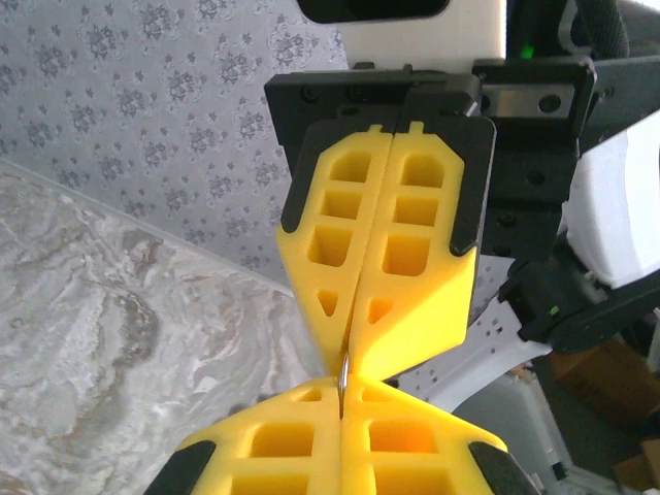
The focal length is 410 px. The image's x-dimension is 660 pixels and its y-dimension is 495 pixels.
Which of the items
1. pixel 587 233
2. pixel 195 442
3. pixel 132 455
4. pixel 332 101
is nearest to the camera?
pixel 195 442

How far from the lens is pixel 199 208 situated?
0.734m

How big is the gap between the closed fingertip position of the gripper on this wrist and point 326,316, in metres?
0.020

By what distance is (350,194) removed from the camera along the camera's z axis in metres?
0.106

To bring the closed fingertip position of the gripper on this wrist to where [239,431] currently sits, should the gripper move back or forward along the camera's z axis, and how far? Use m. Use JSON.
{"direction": "back", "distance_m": 0.026}

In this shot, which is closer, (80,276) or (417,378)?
(417,378)

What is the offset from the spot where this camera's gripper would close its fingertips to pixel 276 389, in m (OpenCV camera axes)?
(-0.088, 0.175, 0.508)

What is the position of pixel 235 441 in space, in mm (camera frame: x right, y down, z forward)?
(-16, 31, 64)

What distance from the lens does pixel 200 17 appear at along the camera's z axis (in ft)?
1.785

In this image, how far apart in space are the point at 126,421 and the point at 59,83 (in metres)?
0.500

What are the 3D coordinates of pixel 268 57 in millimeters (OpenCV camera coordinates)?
(-95, -273, 575)

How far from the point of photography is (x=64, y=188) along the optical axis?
0.700m

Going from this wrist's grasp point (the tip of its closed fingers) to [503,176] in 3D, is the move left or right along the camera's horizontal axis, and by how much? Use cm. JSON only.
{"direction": "right", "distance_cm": 5.6}

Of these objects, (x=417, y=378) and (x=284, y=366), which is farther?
(x=284, y=366)

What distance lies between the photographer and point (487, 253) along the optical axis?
155 mm

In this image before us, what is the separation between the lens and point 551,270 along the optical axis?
379 millimetres

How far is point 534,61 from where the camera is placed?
12.2cm

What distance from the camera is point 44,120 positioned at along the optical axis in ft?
2.087

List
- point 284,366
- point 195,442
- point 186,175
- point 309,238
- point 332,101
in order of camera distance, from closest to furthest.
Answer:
1. point 195,442
2. point 309,238
3. point 332,101
4. point 284,366
5. point 186,175

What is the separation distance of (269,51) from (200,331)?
1.368ft

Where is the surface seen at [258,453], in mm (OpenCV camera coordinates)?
(-13, 36, 70)

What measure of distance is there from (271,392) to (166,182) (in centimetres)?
39.9

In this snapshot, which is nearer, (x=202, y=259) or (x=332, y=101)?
(x=332, y=101)

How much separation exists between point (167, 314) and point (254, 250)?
0.238m

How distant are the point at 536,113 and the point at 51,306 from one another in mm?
577

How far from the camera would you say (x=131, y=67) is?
1.924 ft

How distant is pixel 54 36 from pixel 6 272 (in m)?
0.334
